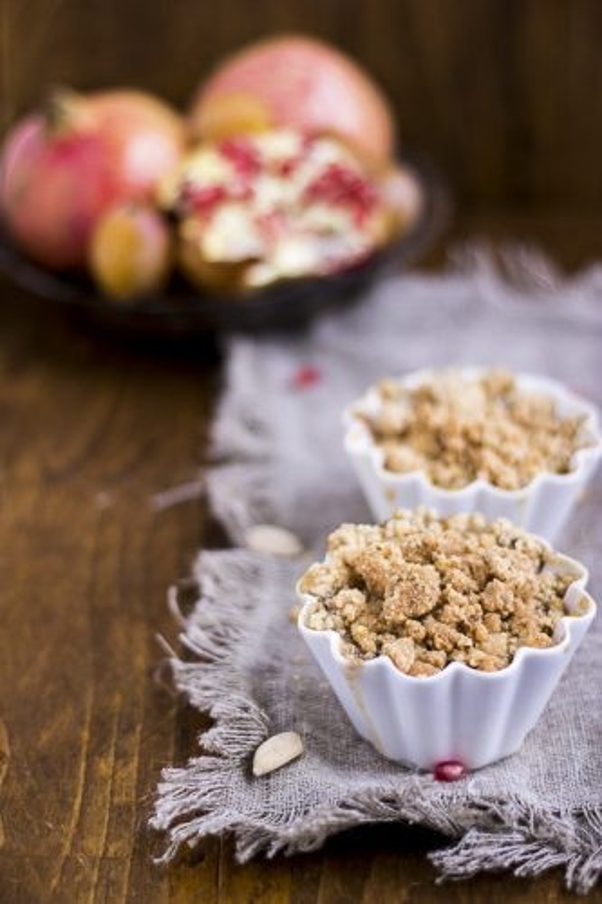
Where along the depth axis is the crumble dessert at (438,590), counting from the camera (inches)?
The crumble dessert at (438,590) sits about 23.1 inches away.
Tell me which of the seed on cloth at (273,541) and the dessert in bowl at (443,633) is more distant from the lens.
I think the seed on cloth.
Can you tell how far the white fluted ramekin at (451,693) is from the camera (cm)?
Close to 57.1 centimetres.
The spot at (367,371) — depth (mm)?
Looks like 805 millimetres.
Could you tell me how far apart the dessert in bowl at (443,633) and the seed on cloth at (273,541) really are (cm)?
Estimated: 13.0 centimetres.
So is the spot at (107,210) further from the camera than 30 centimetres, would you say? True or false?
true
